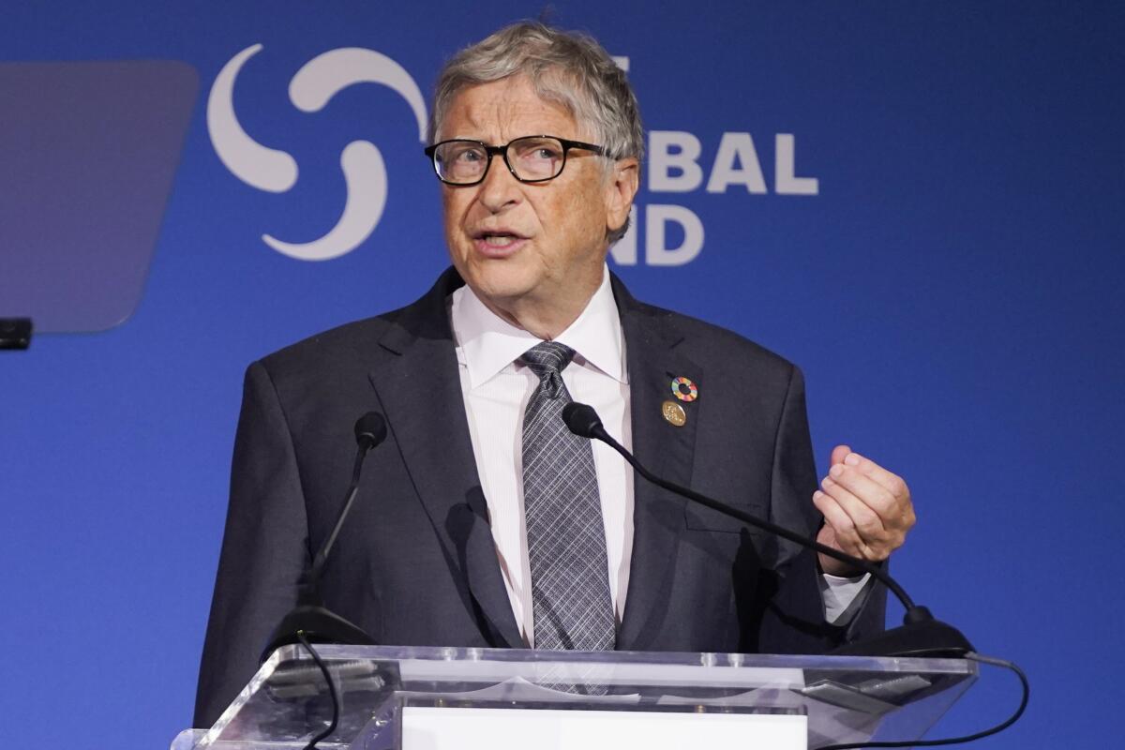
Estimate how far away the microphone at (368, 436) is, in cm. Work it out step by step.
Edge pixels: (367, 412), (270, 655)
True span across the line of sight: about 19.5 cm
Span in the image = sqrt((367 - 270)^2 + (655 - 412)^2) = 262 px
Focal length: about 7590 px
Distance from the camera = focal length * true span / span in the image = 7590 * 19.5 / 262 = 564.9 cm
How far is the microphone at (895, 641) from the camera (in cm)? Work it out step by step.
Edge pixels: (572, 401), (896, 657)
True span across the line of sight: about 31.1 cm
Span in the image = sqrt((896 - 572)^2 + (657 - 401)^2) = 413 px
Distance from the camera = focal length * true span / span in the image = 7590 * 31.1 / 413 = 571.5 cm
